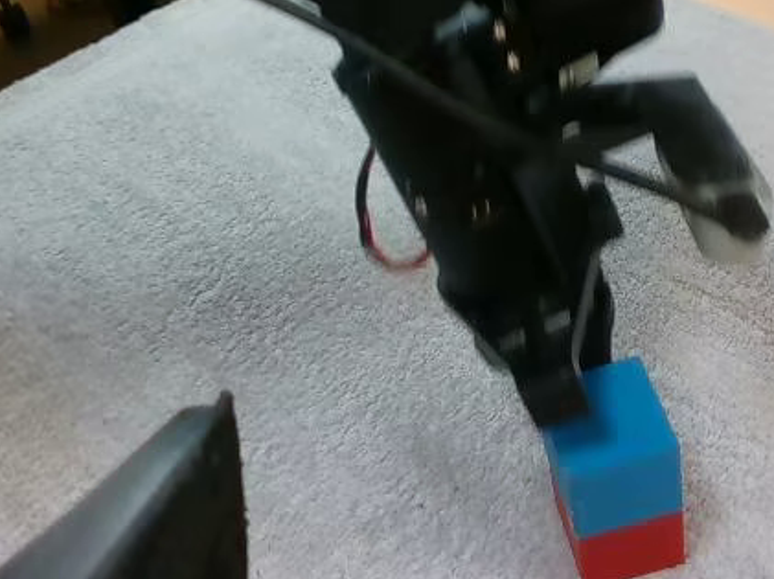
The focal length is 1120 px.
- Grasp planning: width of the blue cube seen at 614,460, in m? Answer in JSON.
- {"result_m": 0.042}
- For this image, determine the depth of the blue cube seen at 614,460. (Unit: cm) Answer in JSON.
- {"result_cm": 37.0}
